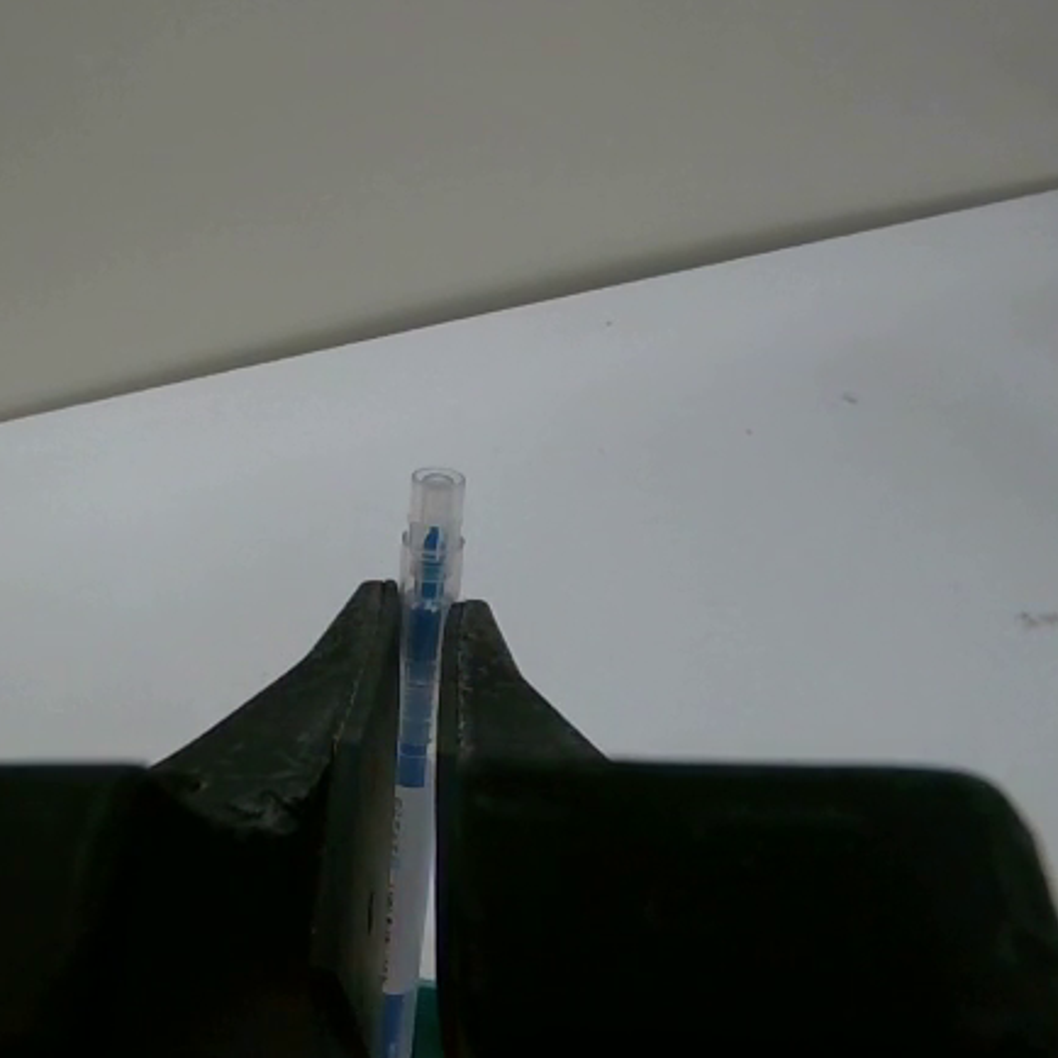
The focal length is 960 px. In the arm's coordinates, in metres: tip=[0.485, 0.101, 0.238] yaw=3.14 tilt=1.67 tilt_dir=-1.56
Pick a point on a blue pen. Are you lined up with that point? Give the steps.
Blue pen: pixel (427, 600)
Where the gripper would land if lowered vertically: (371, 1052)
Gap right in the picture: about 0.000 m
Gap up in the picture: about -0.005 m (measured in the arm's xy plane; from this camera angle, the point appears above the landing spot)
Picture right, in the arm's axes = (cos(yaw), sin(yaw)) = (cos(3.14), sin(3.14)) = (-1.000, 0.002)
Picture up, in the arm's axes = (-sin(yaw), cos(yaw)) = (-0.002, -1.000)
Move = gap right * picture right + gap up * picture up = 0.000 * (-1.000, 0.002) + (-0.005) * (-0.002, -1.000) = (0.000, 0.005) m
New position = tip + move = (0.485, 0.101) + (0.000, 0.005) = (0.485, 0.106) m
Distance to move = sqrt(0.000^2 + 0.005^2) = 0.005 m
Lined up (within 0.02 m)? 0.005 < 0.02, so yes
